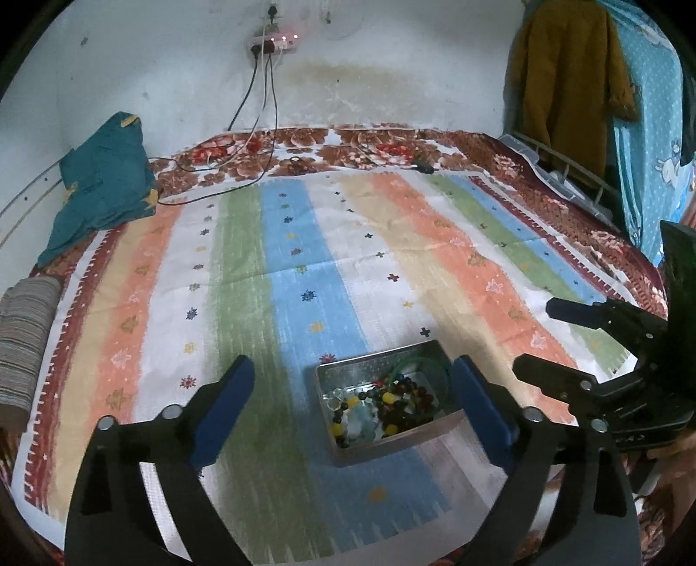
Input: Between the spot at x=250, y=77 and the spot at x=571, y=306, what's closest to the camera? Answer in a sentence.
Output: Between the spot at x=250, y=77 and the spot at x=571, y=306, the one that comes first in depth is the spot at x=571, y=306.
Input: what is distance between the spot at x=250, y=77 and the spot at x=470, y=276
(Unit: cm) Answer in a sentence.
Output: Between the spot at x=250, y=77 and the spot at x=470, y=276, the distance is 97.3 cm.
Input: Would you say the spot at x=404, y=372 lies more than 20 cm from where the camera is?
Output: yes
Input: Please report the distance between the lens and the spot at x=466, y=207. (Unit: cm) Answer in a sentence.
Output: The spot at x=466, y=207 lies at roughly 67.4 cm from the camera.
Input: The spot at x=470, y=276 or the spot at x=260, y=299, which one's closer? Answer in a sentence.
Output: Depth-wise, of the spot at x=260, y=299 and the spot at x=470, y=276, the nearer is the spot at x=260, y=299.
Input: I need the actual distance from the spot at x=404, y=372 to the spot at x=571, y=306, not the on-screen one. (Unit: cm) Answer in a sentence.
Output: The 3D distance between the spot at x=404, y=372 and the spot at x=571, y=306 comes to 20.4 cm.
